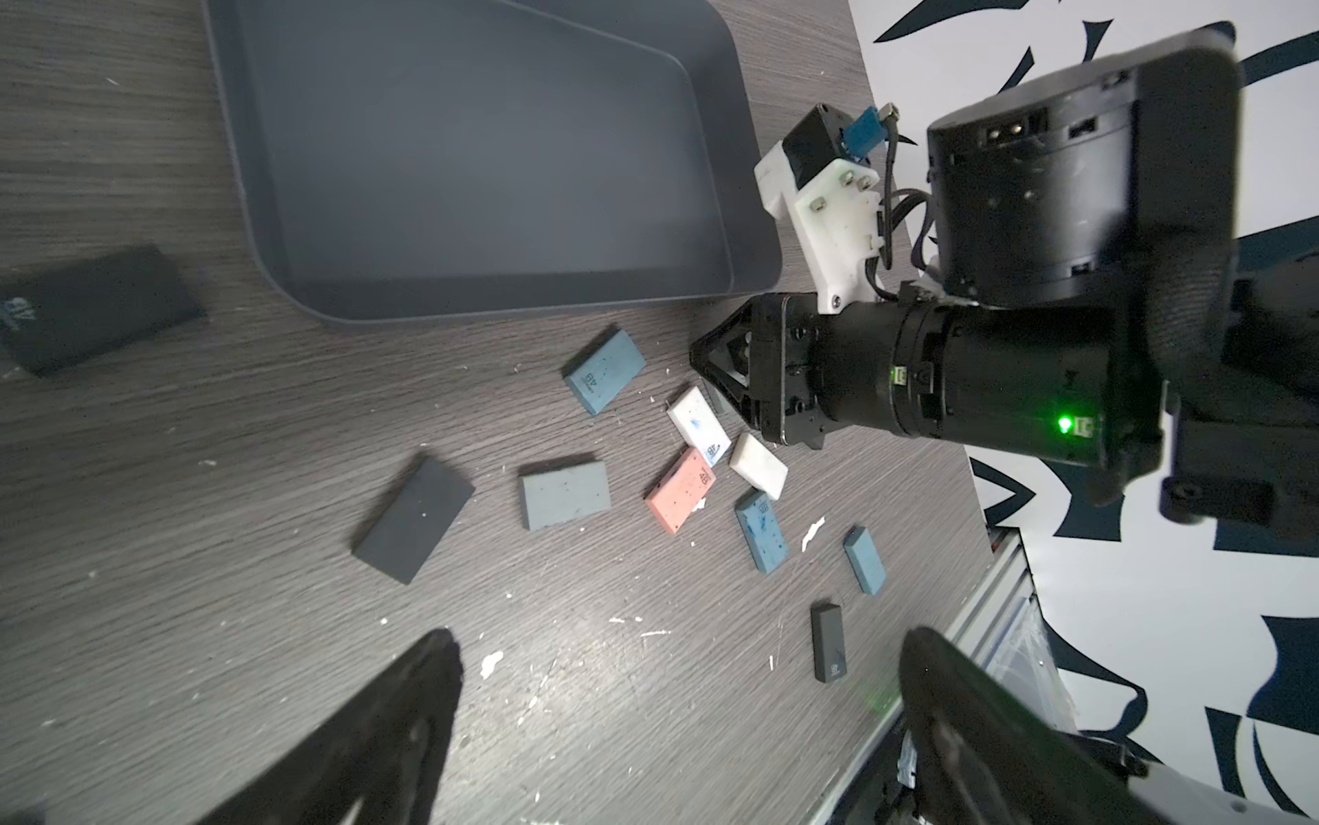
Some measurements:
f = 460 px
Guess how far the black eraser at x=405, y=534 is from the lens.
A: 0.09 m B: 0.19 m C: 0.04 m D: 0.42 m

B

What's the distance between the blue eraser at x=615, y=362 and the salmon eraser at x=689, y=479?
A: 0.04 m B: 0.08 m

B

